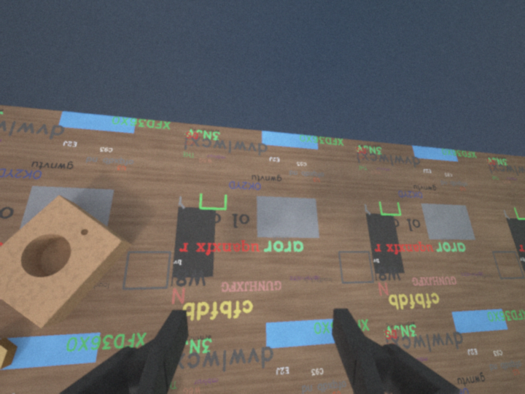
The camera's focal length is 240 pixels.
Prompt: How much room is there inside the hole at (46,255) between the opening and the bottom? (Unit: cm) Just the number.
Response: 2

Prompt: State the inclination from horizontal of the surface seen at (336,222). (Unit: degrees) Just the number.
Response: 0

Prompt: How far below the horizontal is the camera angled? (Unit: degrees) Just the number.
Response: 69

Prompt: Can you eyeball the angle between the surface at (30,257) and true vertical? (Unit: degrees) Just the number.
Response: 0

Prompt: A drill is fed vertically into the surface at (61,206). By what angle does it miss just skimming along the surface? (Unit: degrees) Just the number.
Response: 90

